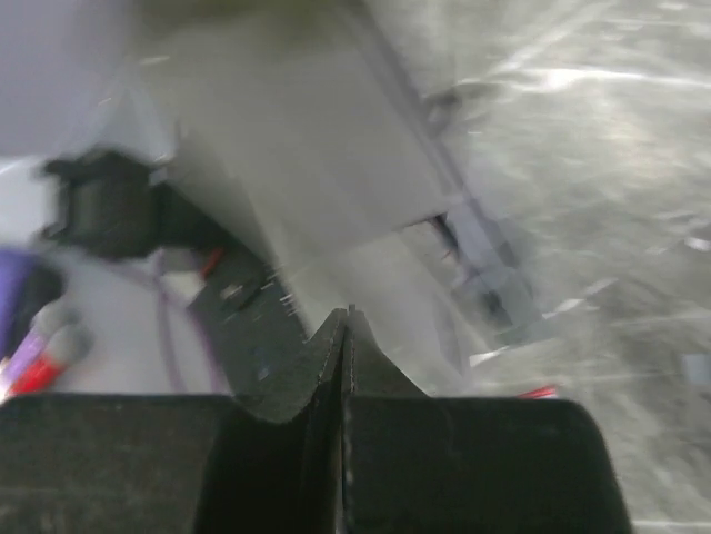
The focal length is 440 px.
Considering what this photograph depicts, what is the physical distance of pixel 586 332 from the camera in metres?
0.253

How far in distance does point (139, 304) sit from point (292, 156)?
285 mm

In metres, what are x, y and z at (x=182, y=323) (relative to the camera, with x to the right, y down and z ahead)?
(-0.197, 0.064, 0.472)

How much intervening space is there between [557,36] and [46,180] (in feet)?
1.175

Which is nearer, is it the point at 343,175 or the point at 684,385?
the point at 684,385

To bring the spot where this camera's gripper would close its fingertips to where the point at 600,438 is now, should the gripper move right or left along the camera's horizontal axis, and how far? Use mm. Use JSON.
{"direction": "right", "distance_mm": 23}

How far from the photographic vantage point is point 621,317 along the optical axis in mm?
243

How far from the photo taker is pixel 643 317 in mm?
237

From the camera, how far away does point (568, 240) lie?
0.259 metres

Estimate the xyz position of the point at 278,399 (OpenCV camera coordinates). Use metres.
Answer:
(-0.014, 0.023, 0.074)

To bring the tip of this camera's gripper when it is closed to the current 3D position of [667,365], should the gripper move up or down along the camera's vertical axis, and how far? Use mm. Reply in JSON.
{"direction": "down", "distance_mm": 35}

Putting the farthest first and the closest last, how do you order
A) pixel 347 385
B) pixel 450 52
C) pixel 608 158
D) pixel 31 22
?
pixel 31 22 > pixel 450 52 > pixel 608 158 > pixel 347 385

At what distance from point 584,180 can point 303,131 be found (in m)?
0.231

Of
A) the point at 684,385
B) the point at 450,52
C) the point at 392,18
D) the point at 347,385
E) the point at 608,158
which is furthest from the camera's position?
the point at 392,18

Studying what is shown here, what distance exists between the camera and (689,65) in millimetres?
227

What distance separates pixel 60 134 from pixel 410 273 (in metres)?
0.579

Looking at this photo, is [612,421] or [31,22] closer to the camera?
[612,421]

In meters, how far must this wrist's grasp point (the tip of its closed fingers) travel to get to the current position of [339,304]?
0.209

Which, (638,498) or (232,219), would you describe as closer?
(638,498)

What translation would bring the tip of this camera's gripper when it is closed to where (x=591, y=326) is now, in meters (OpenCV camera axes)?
(0.138, 0.017, 0.103)

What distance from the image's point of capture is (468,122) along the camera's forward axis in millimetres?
295

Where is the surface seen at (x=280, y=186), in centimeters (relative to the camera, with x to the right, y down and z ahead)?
(-7.6, -7.1, 39.6)

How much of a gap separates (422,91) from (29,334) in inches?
25.32

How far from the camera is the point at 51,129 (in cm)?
59.9

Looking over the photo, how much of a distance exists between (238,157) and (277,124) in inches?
2.30

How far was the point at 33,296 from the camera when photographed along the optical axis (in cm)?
60.5

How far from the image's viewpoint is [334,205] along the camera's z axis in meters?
0.360
